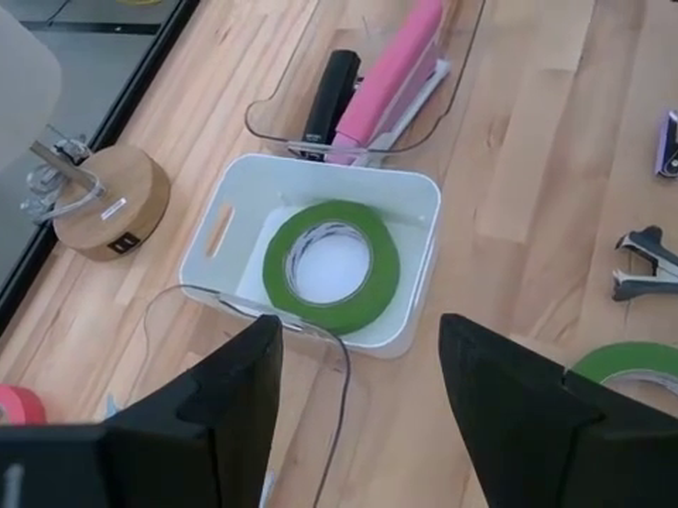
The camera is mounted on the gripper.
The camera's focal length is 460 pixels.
<question>For this image, determine the depth of the surface at <103, 64>.
A) 540cm
B) 825cm
C) 231cm
D) 353cm</question>
<answer>C</answer>
<question>Distance from camera to the surface at <4, 213>: does it exceed 100cm?
A) No
B) Yes</question>
<answer>B</answer>
<question>How much further from the camera does the surface at <194, 223> appear to be than the surface at <366, 422>?
A) 14cm
B) 22cm</question>
<answer>A</answer>
<question>what is distance of the surface at <623, 247> to the camera
A) 207cm
B) 66cm
C) 37cm
D) 116cm</question>
<answer>C</answer>
<question>Distance, the surface at <4, 213> to the surface at <667, 402>?
A) 71cm
B) 106cm
C) 241cm
D) 160cm</question>
<answer>C</answer>
<question>How far apart are the surface at <103, 64> and the surface at <194, 223> in real space, point to point?
A) 68cm
B) 230cm
C) 125cm</question>
<answer>B</answer>
<question>What's the z-distance of the surface at <667, 402> from the camera?
A) 16cm
B) 32cm</question>
<answer>B</answer>
<question>How far from the surface at <413, 335> is the surface at <623, 247>?
A) 18cm
B) 27cm
C) 41cm
D) 62cm</question>
<answer>A</answer>
